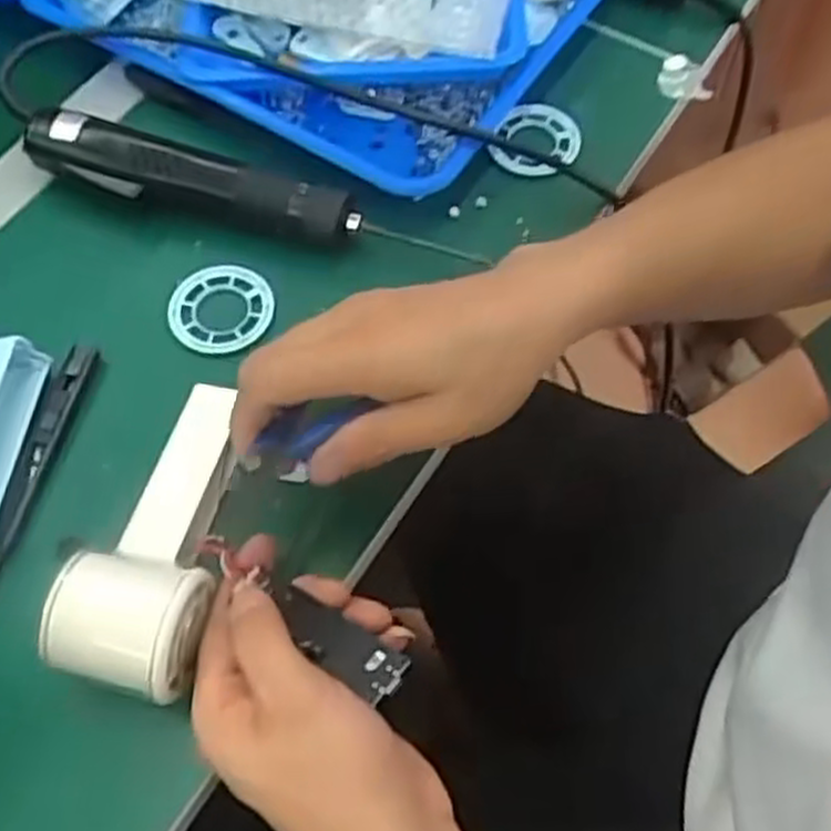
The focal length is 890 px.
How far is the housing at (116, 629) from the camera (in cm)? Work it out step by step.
Edge pixels: (44, 602), (199, 642)
Physical size: about 7.2 cm
Size in pixels = sqrt((199 - 44)^2 + (642 - 602)^2) = 160 px
Depth = focal length * physical size / size in pixels = 890 * 7.2 / 160 = 40.0 cm
